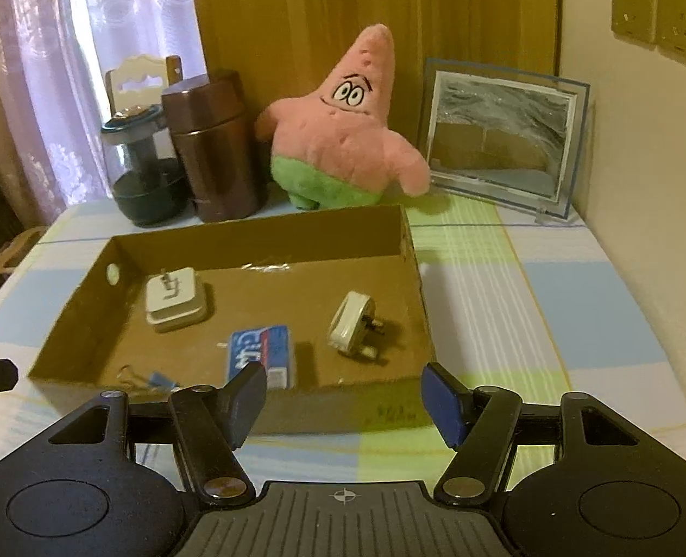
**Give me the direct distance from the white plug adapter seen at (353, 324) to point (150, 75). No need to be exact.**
114 cm

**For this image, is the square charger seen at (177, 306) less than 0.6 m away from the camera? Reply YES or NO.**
YES

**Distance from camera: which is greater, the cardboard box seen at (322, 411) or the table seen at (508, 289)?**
The table

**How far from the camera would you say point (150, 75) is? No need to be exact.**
103 cm

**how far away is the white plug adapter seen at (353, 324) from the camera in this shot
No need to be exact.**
32 cm

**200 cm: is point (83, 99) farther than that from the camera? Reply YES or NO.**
NO

